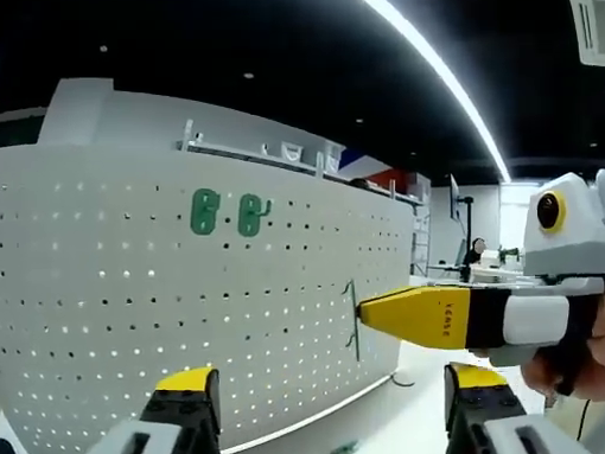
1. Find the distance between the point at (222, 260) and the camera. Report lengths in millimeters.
245mm.
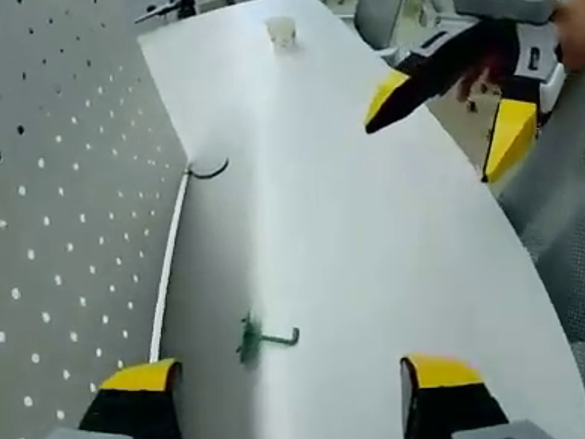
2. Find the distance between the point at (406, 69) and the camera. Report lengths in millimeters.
183mm.
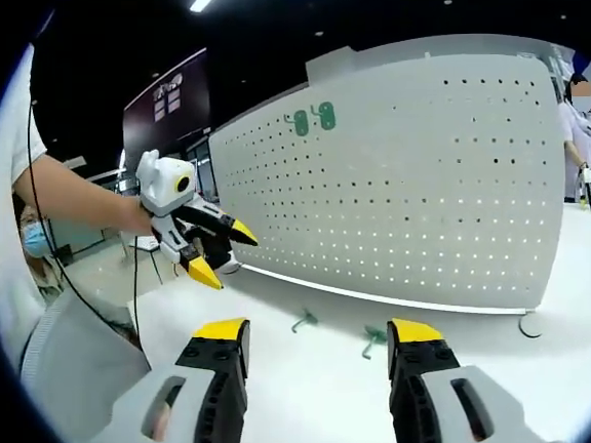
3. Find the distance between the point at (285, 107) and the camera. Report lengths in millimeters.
343mm.
